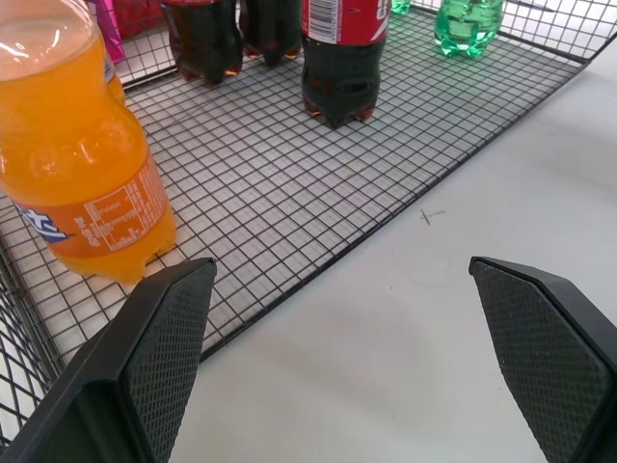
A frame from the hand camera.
the surface at 174,345 z distance from camera: 7.6 centimetres
farther from camera (the surface at 551,127 vs the orange soda bottle near 81,164): The surface at 551,127
further back: the surface at 514,318 or the surface at 584,418: The surface at 514,318
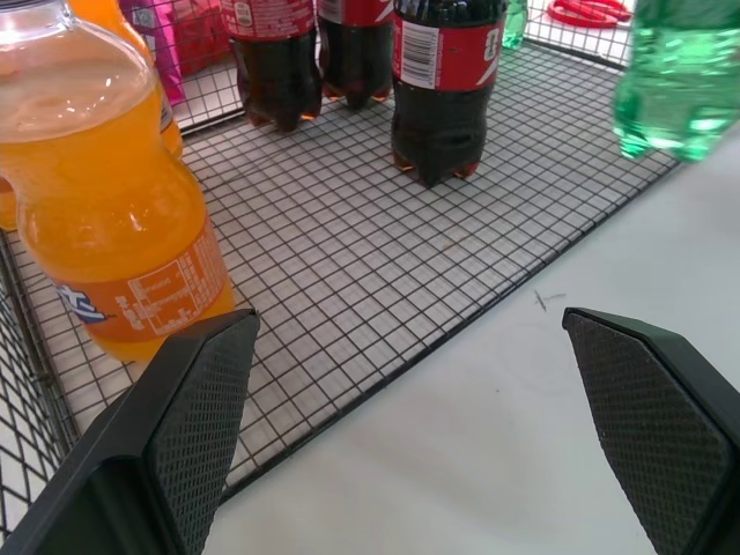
the orange soda bottle near 110,220 z distance from camera: 14.8 centimetres
farther from camera (the surface at 700,355 vs the surface at 207,221): The surface at 207,221
further back: the surface at 369,79 or the surface at 540,488: The surface at 369,79
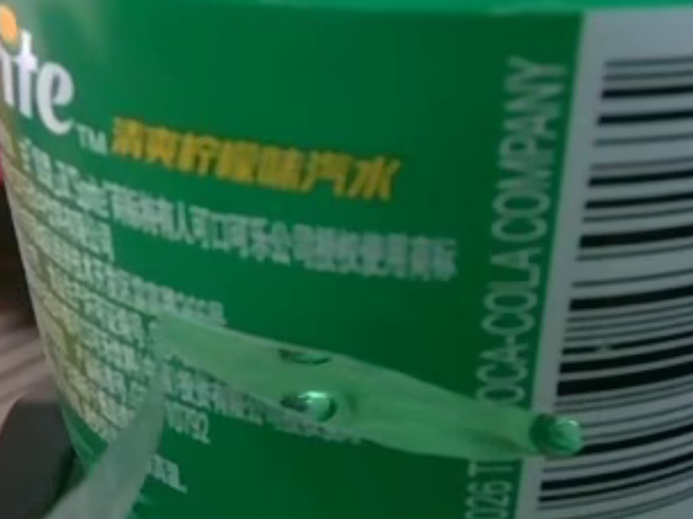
the surface at 433,92 z distance from camera: 4.9 centimetres
